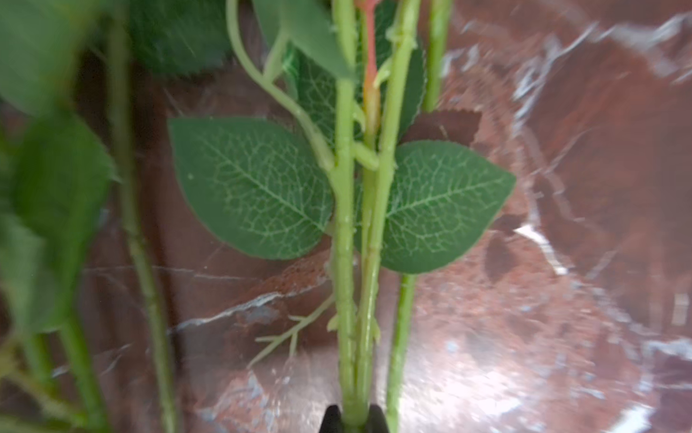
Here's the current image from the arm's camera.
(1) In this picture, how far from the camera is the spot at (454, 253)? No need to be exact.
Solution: 4in
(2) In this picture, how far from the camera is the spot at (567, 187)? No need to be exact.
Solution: 5in
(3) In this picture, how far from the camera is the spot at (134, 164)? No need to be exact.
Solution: 4in
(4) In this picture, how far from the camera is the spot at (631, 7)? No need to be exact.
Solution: 5in
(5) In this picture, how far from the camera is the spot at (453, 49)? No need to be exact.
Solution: 4in
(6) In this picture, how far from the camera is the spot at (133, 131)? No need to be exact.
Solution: 4in
